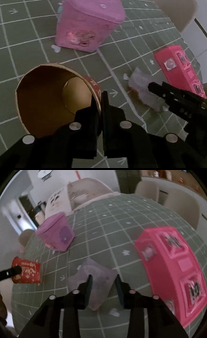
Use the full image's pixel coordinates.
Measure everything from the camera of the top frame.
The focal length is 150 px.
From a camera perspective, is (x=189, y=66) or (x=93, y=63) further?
(x=189, y=66)

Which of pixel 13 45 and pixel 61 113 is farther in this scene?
pixel 13 45

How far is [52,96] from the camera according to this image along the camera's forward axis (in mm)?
147

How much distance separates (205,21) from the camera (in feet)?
2.79

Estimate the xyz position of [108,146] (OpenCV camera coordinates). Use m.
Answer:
(0.003, 0.034, 0.075)

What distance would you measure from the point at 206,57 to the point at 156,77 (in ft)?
3.29

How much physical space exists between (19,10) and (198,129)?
338 mm

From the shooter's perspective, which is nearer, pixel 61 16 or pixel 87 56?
pixel 61 16

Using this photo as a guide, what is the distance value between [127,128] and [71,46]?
0.540 feet

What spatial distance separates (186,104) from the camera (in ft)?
0.61

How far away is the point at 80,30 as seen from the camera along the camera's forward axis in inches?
6.98

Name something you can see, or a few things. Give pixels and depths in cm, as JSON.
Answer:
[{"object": "red paper cup", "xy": [51, 100], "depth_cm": 14.6}]

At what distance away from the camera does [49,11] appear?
228 millimetres

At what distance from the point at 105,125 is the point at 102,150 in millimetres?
116

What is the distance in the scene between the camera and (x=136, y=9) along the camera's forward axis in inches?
15.56

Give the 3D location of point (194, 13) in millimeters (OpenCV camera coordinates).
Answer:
(623, -445, 767)

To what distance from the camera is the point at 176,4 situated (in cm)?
79.2

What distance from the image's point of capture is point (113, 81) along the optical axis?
241mm
